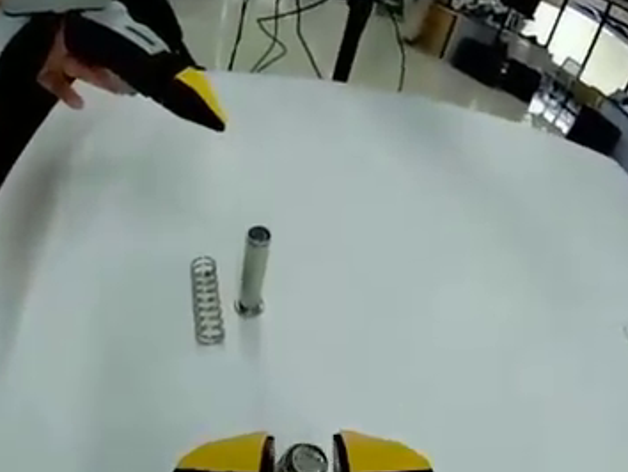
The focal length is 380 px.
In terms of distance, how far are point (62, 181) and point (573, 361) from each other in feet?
1.448

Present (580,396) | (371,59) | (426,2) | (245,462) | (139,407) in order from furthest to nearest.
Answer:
(426,2) > (371,59) > (580,396) > (139,407) > (245,462)

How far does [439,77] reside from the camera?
12.304ft

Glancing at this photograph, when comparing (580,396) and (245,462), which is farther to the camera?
(580,396)

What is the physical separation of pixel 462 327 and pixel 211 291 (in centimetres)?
16.6

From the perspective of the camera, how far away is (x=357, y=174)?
1.140 ft

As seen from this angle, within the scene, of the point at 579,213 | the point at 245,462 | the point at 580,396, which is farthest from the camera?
the point at 579,213

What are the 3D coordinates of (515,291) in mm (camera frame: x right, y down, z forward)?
(169, 43, 280)

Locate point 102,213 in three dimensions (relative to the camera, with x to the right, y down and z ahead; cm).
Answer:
(-15.3, -1.9, 24.2)

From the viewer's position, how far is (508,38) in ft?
12.765

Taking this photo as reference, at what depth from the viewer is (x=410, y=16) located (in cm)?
402.8

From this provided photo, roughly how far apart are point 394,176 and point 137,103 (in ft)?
0.961

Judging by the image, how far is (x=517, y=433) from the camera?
0.602 feet

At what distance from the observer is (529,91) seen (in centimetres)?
408.4

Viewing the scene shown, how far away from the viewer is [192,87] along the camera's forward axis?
21.5 cm

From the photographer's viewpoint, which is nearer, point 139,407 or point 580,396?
point 139,407

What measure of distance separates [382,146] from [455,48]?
4.659m

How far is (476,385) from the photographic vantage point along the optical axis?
20.5cm

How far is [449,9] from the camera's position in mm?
3868

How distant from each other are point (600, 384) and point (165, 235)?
35.9 cm

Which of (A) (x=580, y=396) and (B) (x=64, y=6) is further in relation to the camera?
(A) (x=580, y=396)

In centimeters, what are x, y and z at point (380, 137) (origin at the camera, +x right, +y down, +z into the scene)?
(7.7, -11.5, 42.2)

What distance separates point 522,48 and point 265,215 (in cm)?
523.0
